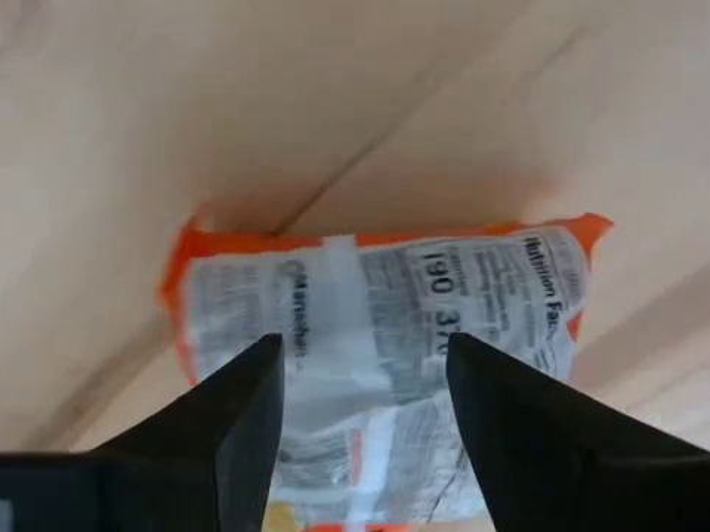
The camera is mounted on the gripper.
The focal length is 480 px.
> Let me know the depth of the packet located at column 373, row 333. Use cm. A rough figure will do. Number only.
11
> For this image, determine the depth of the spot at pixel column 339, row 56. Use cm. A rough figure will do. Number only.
11
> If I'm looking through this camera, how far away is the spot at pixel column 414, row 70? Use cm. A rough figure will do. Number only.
12
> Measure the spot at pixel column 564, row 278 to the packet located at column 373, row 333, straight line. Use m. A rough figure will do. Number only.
0.05
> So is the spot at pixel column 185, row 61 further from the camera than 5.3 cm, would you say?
Yes.
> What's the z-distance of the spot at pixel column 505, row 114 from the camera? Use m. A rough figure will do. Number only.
0.13
